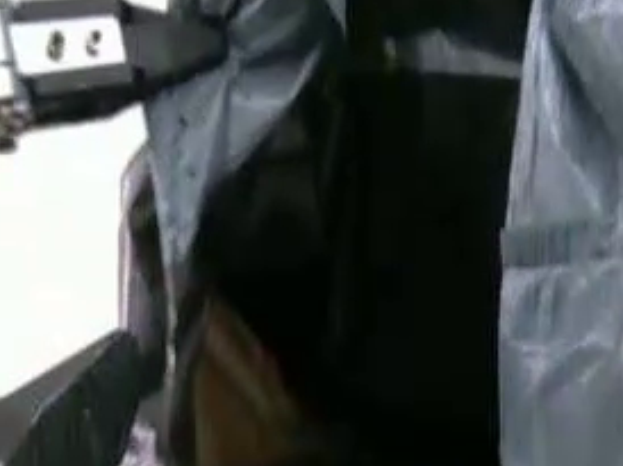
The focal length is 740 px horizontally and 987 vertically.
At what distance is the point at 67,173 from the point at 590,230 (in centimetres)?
38.9

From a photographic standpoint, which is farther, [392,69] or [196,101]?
[392,69]

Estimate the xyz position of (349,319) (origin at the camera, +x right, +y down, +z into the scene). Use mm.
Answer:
(18, 31, 345)

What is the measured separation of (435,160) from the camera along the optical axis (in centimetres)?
31.7

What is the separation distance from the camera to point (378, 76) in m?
0.32

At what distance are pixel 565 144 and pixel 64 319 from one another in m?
0.42

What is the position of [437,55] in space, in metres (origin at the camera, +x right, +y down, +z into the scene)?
(0.052, -0.054, 0.306)

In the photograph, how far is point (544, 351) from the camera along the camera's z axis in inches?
5.76

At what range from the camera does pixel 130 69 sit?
9.18 inches

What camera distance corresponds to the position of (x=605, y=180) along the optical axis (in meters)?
0.15

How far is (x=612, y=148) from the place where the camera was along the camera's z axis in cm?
14.6

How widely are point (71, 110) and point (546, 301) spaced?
0.15 metres

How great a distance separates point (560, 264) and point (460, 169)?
16.9 cm

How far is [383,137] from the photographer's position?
32.1cm

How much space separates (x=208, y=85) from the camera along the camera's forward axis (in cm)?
24.7

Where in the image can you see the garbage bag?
(615, 362)

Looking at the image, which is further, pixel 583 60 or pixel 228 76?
pixel 228 76

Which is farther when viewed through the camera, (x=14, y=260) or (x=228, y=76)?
(x=14, y=260)
